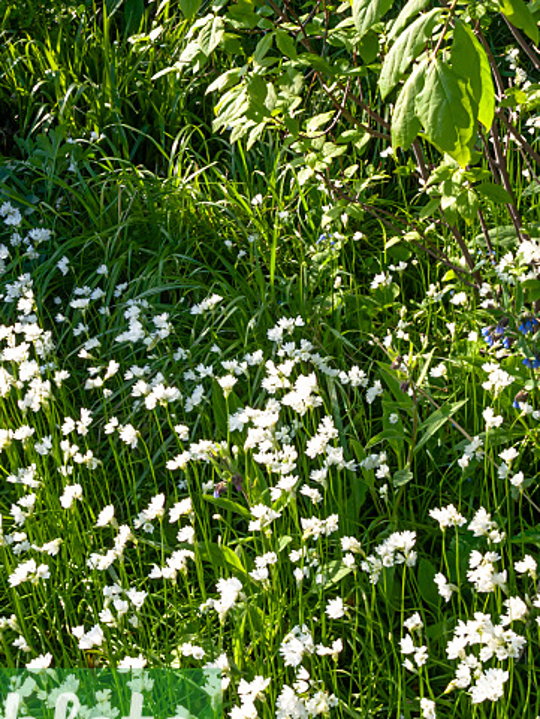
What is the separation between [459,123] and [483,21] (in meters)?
0.53

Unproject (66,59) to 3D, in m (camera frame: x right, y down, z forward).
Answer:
(-0.87, -1.27, 5.18)

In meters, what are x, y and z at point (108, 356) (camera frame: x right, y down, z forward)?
(-0.53, -0.01, 3.92)

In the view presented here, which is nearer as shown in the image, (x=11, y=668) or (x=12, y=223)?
(x=11, y=668)

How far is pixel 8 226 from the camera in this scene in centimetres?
445

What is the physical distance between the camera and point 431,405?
10.7 ft

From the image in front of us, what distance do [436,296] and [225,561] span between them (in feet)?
4.02

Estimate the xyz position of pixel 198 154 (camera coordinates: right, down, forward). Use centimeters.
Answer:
(-29, -82, 489)

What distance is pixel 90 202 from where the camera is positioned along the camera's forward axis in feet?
14.6

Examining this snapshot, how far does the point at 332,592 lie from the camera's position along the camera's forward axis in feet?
9.15

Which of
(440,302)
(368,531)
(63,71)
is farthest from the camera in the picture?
(63,71)

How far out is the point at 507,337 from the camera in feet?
10.6

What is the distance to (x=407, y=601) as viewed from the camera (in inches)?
112

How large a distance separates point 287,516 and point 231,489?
0.61ft

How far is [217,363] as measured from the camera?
12.2ft

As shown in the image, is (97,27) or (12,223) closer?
(12,223)

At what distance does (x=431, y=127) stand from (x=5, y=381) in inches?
63.1

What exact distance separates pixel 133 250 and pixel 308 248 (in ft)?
2.10

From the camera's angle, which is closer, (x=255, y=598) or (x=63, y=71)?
(x=255, y=598)

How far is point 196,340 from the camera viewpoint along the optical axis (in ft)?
12.3

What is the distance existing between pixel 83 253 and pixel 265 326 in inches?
35.2

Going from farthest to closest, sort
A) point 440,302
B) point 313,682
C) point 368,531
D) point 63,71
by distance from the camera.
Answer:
1. point 63,71
2. point 440,302
3. point 368,531
4. point 313,682

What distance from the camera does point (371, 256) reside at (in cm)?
411
